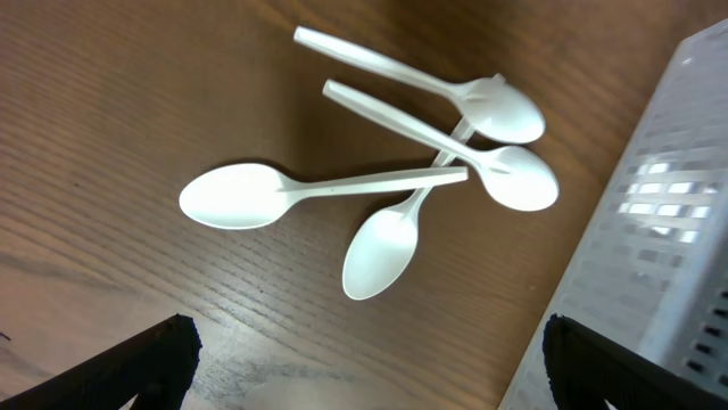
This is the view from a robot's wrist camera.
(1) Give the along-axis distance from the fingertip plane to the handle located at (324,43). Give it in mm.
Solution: About 170 mm.
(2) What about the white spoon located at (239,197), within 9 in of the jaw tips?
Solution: Yes.
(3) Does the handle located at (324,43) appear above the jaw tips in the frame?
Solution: Yes.
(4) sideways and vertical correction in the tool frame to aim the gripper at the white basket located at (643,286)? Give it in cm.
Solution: 14.1 cm right; 4.6 cm down.
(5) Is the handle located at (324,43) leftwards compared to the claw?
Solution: Yes.
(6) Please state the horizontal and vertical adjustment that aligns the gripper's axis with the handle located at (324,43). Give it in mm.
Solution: 25 mm left; 62 mm up.
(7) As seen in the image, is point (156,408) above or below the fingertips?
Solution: Below.
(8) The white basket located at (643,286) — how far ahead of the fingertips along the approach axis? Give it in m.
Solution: About 0.079 m.
